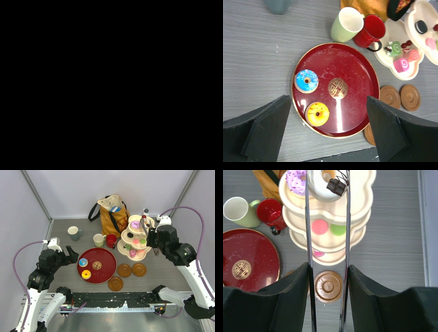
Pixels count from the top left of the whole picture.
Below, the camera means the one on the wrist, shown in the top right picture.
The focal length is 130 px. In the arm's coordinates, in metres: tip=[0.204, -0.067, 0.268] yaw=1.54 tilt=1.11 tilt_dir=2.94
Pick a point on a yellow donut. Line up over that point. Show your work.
Yellow donut: at (317, 113)
Going straight down, the gripper lands at: (300, 105)
Gap right in the image ≈ 0.053 m
Gap up in the image ≈ -0.025 m
Image right, in the arm's axes = (cos(yaw), sin(yaw)) = (cos(1.54), sin(1.54)) = (0.031, 1.000)
Image up, in the arm's axes = (-sin(yaw), cos(yaw)) = (-1.000, 0.031)
Move = gap right × image right + gap up × image up = 0.053 × (0.031, 1.000) + (-0.025) × (-1.000, 0.031) = (0.027, 0.052) m
Target = tip + move = (0.204, -0.067) + (0.027, 0.052) = (0.231, -0.015) m
Distance to move = √(0.027² + 0.052²) = 0.059 m
Lined up before the move (within 0.02 m)? 0.059 ≥ 0.02, so no
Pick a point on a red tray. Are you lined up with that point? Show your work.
Red tray: at (357, 77)
Going straight down, the gripper lands at: (300, 105)
Gap right in the image ≈ 0.197 m
Gap up in the image ≈ 0.097 m
Image right, in the arm's axes = (cos(yaw), sin(yaw)) = (cos(1.54), sin(1.54)) = (0.031, 1.000)
Image up, in the arm's axes = (-sin(yaw), cos(yaw)) = (-1.000, 0.031)
Move = gap right × image right + gap up × image up = 0.197 × (0.031, 1.000) + 0.097 × (-1.000, 0.031) = (-0.091, 0.200) m
Target = tip + move = (0.204, -0.067) + (-0.091, 0.200) = (0.113, 0.133) m
Distance to move = √((-0.091)² + 0.200²) = 0.220 m
Lined up (within 0.02 m)? 0.220 ≥ 0.02, so no
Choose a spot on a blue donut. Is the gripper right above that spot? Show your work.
Blue donut: at (306, 81)
Going straight down, the gripper lands at: (300, 105)
Gap right in the image ≈ 0.015 m
Gap up in the image ≈ 0.068 m
Image right, in the arm's axes = (cos(yaw), sin(yaw)) = (cos(1.54), sin(1.54)) = (0.031, 1.000)
Image up, in the arm's axes = (-sin(yaw), cos(yaw)) = (-1.000, 0.031)
Move = gap right × image right + gap up × image up = 0.015 × (0.031, 1.000) + 0.068 × (-1.000, 0.031) = (-0.068, 0.017) m
Target = tip + move = (0.204, -0.067) + (-0.068, 0.017) = (0.136, -0.050) m
Distance to move = √((-0.068)² + 0.017²) = 0.070 m
Lined up (within 0.02 m)? 0.070 ≥ 0.02, so no
